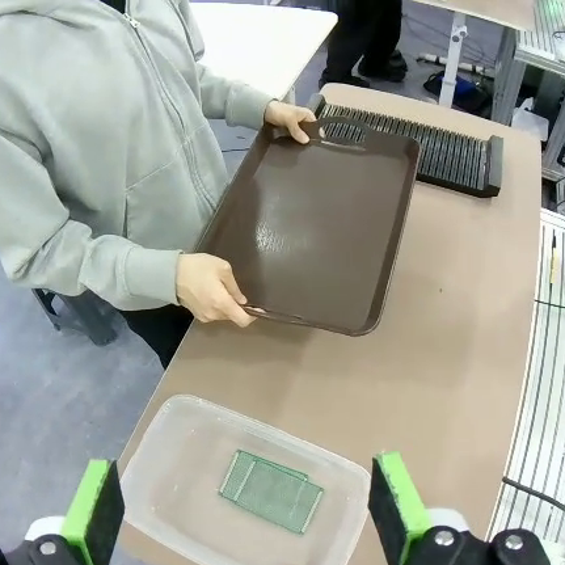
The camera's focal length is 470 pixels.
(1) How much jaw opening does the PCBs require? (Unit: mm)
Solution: 90 mm
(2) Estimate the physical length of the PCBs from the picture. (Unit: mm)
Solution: Approximately 150 mm.
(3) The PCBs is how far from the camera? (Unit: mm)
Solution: The camera is 688 mm from the PCBs.
